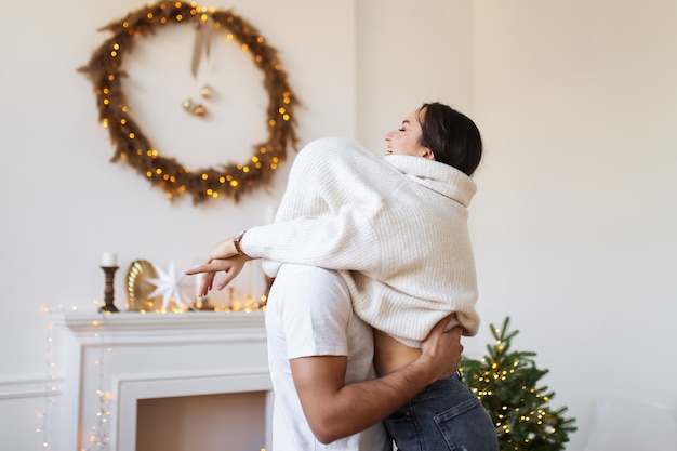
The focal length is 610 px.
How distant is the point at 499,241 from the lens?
3.72 meters

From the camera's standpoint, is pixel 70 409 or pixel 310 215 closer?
pixel 310 215

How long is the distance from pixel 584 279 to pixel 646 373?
0.54 meters

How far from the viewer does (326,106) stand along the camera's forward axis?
11.5ft

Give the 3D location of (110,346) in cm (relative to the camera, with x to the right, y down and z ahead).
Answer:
(-100, 53, 266)

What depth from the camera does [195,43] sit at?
319cm

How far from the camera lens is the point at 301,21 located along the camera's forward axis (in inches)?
137

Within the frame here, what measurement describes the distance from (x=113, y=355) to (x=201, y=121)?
127 centimetres

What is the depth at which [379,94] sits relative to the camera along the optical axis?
12.4 ft

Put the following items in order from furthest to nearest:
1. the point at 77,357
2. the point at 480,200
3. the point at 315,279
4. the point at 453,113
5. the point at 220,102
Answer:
the point at 480,200, the point at 220,102, the point at 77,357, the point at 453,113, the point at 315,279

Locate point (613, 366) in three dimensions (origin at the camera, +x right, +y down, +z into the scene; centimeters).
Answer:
(131, 67, 290)

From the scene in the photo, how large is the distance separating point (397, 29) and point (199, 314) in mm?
2211

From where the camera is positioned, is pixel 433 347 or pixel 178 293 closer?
pixel 433 347

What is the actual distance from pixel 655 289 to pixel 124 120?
8.49ft

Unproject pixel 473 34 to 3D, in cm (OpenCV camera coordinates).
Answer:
(92, -130, 414)

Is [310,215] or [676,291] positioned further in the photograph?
[676,291]

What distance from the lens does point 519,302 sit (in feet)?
11.6

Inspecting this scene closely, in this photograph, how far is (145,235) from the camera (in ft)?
9.93

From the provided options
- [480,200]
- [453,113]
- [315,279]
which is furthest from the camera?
[480,200]

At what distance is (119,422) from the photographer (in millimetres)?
2652

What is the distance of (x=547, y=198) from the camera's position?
335 cm

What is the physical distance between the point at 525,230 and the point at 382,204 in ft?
8.94

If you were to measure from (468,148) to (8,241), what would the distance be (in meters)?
2.33
